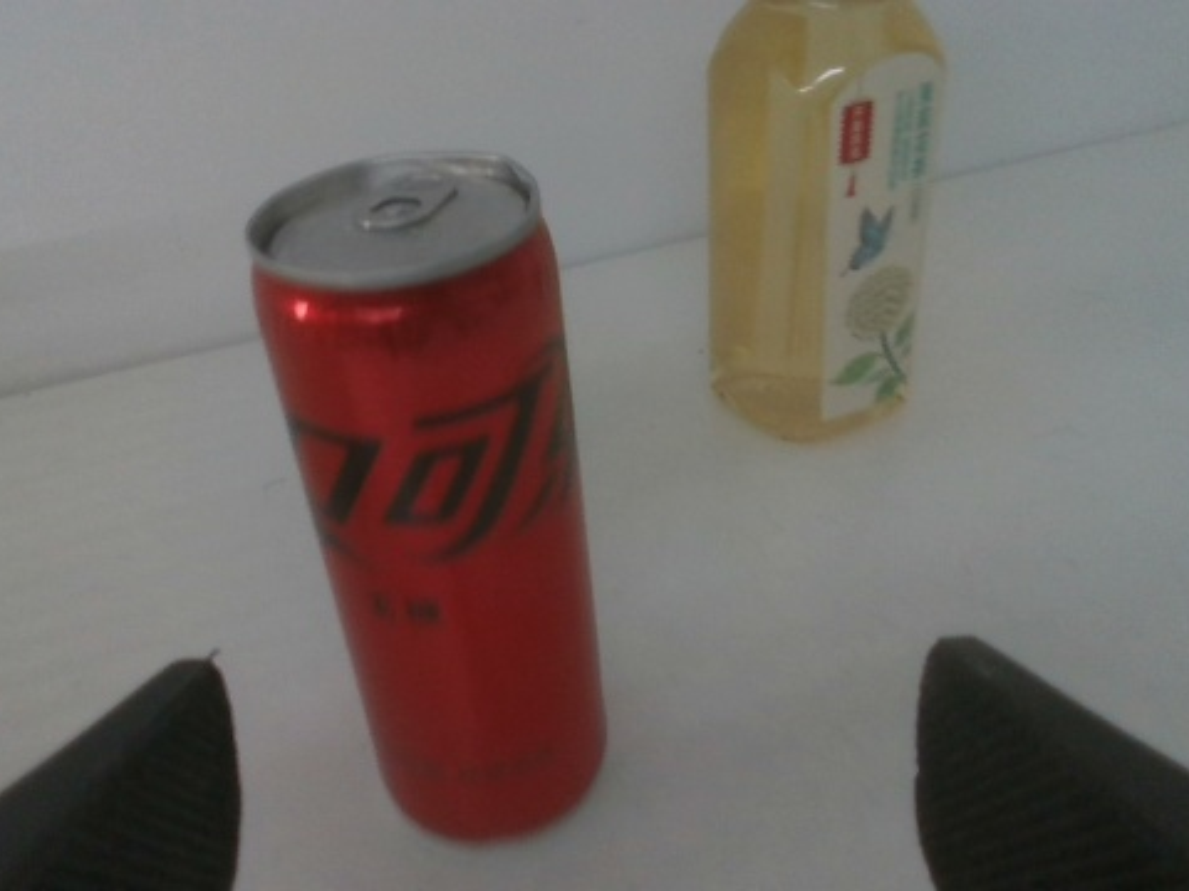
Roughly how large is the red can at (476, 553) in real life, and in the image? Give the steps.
Real size ≈ 15.2 cm
Opposite edges: (373, 158), (546, 822)
Size in the image = √((546 − 373)² + (822 − 158)²) = 686 px
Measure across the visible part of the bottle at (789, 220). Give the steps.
Real size ≈ 6.4 cm
Opposite edges: (712, 220), (925, 220)
Size in the image = 925 − 712 = 213 px
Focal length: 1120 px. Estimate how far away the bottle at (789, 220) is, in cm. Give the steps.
Distance from the camera = focal length × real size ÷ size in the image = 1120 × 6.4 ÷ 213 = 33.7 cm
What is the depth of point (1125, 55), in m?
0.570
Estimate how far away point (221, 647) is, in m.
0.323
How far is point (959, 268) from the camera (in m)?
0.486
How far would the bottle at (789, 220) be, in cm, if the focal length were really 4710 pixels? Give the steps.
Distance from the camera = focal length × real size ÷ size in the image = 4710 × 6.4 ÷ 213 = 141.5 cm
